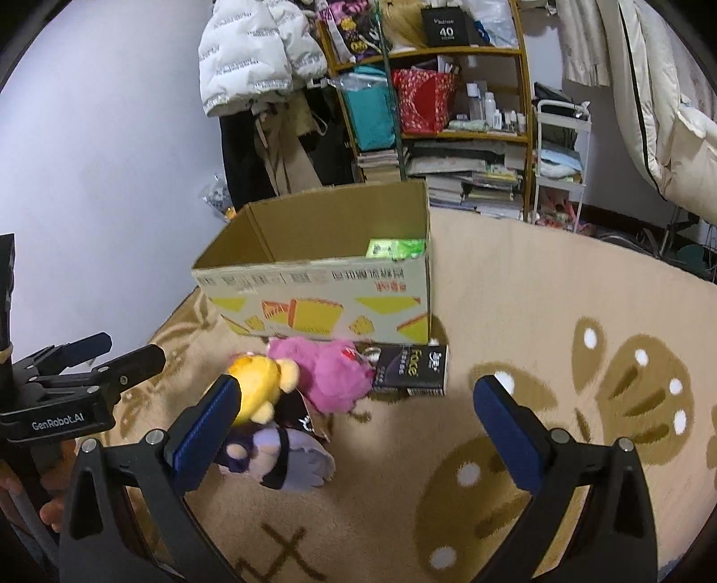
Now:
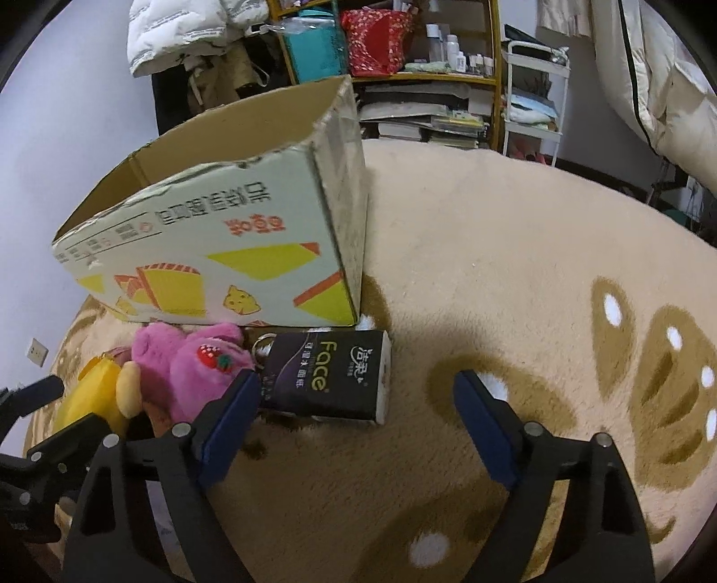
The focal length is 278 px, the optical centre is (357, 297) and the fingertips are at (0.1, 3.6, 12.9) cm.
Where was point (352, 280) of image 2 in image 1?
[430, 317]
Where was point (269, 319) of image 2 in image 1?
[376, 338]
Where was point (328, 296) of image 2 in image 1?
[417, 326]
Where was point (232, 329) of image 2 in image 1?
[350, 343]
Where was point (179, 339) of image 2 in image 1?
[316, 347]
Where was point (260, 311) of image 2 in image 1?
[373, 332]
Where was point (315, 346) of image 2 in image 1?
[408, 352]
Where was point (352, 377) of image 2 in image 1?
[431, 368]
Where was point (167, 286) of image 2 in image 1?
[310, 313]
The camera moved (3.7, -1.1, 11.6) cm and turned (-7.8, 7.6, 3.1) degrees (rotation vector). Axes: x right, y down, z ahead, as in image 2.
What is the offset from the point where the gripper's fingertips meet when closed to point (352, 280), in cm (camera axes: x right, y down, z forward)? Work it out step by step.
In image 1: (430, 317)
Lens distortion: too large to triangulate
Estimated depth ≈ 14.4 cm
Right of the camera = (x - centre x) × depth / focal length = (352 - 357) × 14.4 / 278 = -0.3 cm
Down from the camera = (y - centre y) × depth / focal length = (280 - 297) × 14.4 / 278 = -0.9 cm
From the fingertips = (right, down, depth) - fingertips = (-0.3, -0.9, 14.4) - (0.1, 3.6, 12.9) = (-0.4, -4.5, 1.5) cm
Between the fingers? no
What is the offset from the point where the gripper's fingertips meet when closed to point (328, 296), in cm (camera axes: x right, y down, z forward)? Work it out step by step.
In image 1: (417, 326)
Lens distortion: too large to triangulate
Estimated depth ≈ 13.9 cm
Right of the camera = (x - centre x) × depth / focal length = (328 - 357) × 13.9 / 278 = -1.5 cm
Down from the camera = (y - centre y) × depth / focal length = (296 - 297) × 13.9 / 278 = -0.1 cm
From the fingertips = (right, down, depth) - fingertips = (-1.5, -0.1, 13.9) - (0.1, 3.6, 12.9) = (-1.6, -3.7, 1.0) cm
Between the fingers? no
